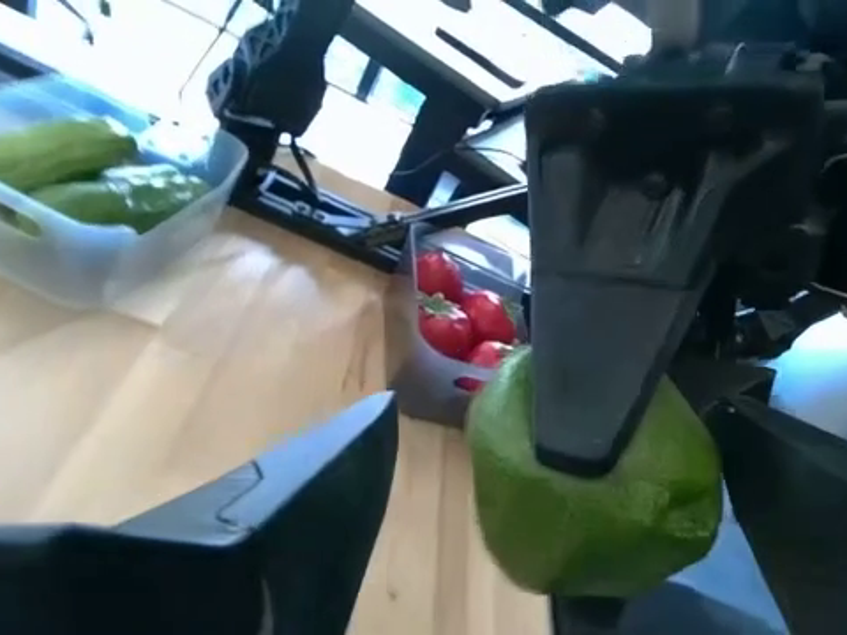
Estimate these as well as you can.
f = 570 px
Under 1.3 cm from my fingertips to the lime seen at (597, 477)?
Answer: No
